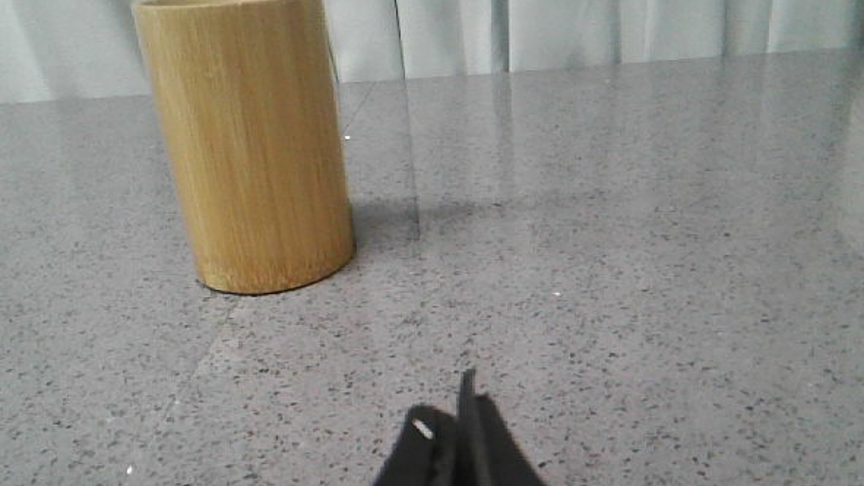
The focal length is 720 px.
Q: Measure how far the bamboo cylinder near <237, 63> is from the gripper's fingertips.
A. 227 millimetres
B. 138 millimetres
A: A.
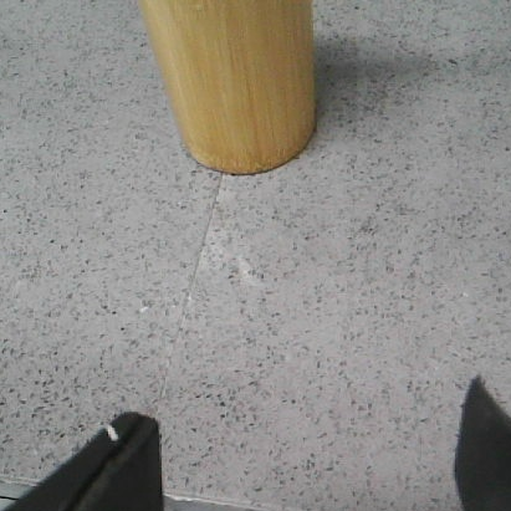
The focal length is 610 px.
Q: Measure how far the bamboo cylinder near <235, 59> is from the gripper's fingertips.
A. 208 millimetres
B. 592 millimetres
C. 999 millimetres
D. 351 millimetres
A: A.
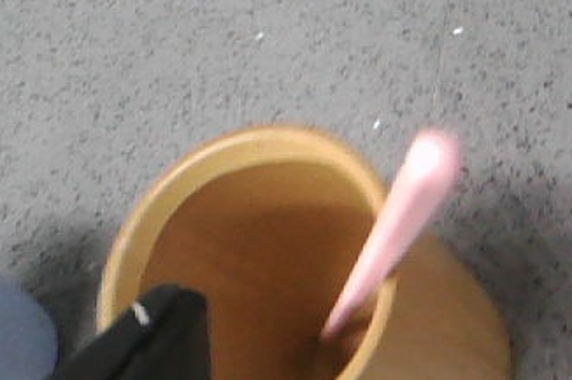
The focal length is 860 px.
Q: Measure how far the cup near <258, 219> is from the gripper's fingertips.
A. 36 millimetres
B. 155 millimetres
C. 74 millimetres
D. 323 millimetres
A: B.
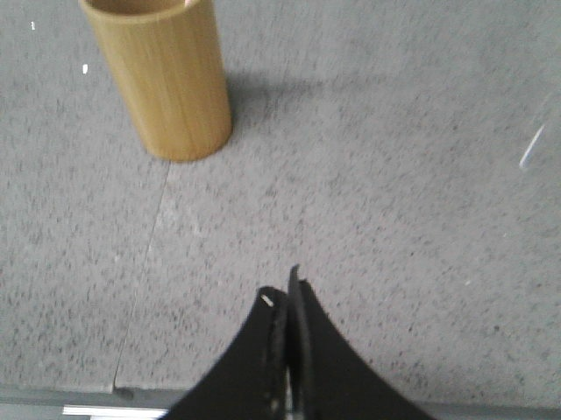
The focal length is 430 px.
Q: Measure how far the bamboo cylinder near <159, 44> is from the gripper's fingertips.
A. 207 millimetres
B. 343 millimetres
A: A.
